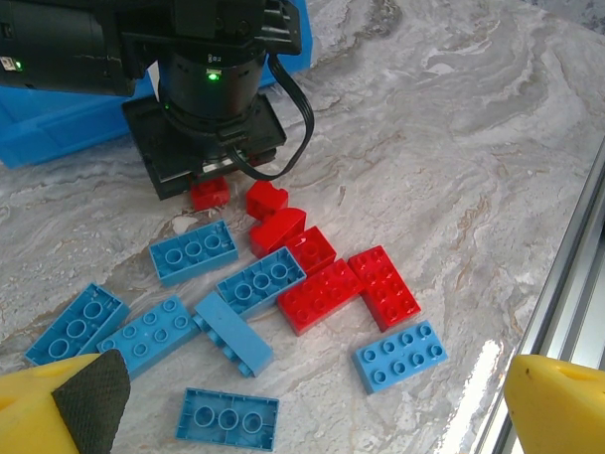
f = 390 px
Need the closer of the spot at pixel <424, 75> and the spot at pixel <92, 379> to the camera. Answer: the spot at pixel <92, 379>
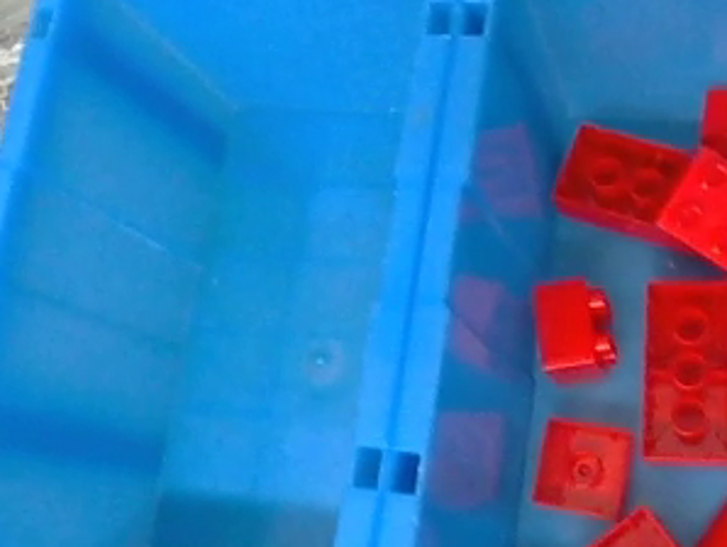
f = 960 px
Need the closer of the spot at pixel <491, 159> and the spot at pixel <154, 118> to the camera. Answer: the spot at pixel <491, 159>
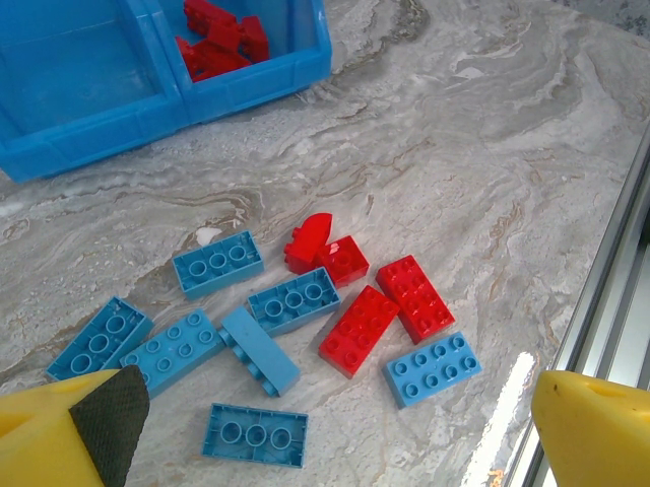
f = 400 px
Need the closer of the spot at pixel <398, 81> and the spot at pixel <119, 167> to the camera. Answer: the spot at pixel <119, 167>
